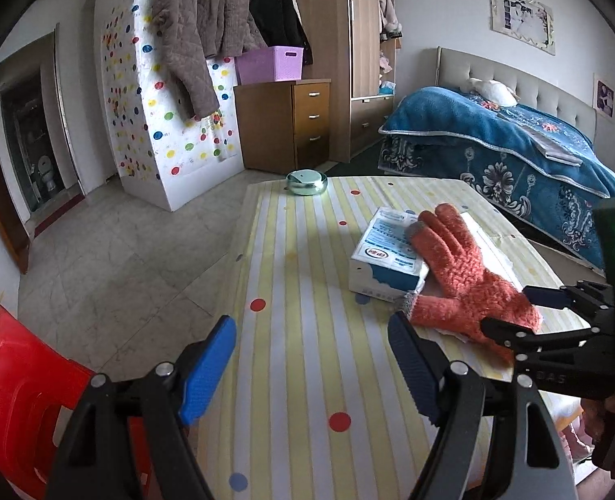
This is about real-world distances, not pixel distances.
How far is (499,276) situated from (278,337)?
0.704 ft

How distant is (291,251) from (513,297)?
23.9 cm

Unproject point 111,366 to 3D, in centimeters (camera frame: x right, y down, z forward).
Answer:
(-62.4, 36.2, 55.0)

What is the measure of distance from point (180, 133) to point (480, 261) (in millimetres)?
1362

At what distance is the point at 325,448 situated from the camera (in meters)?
0.125

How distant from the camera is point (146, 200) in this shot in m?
1.395

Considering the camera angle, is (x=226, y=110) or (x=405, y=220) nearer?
(x=405, y=220)

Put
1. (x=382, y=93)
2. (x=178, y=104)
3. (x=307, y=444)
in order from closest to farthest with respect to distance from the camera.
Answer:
1. (x=307, y=444)
2. (x=178, y=104)
3. (x=382, y=93)

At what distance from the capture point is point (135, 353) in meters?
0.599

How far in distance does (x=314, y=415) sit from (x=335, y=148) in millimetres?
1639

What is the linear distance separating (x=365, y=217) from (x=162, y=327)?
0.714 m

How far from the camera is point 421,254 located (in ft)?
0.697

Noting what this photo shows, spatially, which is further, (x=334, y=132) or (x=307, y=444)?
(x=334, y=132)

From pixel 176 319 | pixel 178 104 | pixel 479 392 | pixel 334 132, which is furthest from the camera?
pixel 334 132

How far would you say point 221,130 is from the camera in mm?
1304

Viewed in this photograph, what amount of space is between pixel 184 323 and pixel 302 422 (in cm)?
68.9

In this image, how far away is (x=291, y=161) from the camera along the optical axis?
138.3 centimetres

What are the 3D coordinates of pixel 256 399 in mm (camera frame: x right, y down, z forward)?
(-37, 107, 155)

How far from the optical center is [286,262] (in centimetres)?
26.8

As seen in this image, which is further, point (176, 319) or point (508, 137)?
point (176, 319)

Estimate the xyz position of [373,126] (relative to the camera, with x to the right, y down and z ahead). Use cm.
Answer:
(50.8, -96.3, 173.8)

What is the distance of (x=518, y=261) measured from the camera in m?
0.251

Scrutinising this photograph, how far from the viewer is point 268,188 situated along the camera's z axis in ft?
1.374
